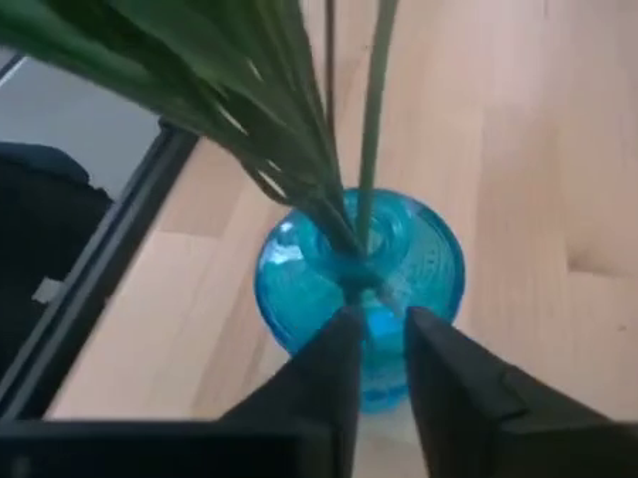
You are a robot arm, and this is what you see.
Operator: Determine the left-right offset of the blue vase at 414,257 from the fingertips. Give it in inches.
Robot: Right by 0.4 in.
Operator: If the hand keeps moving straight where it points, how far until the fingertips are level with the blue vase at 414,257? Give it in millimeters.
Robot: 27 mm.
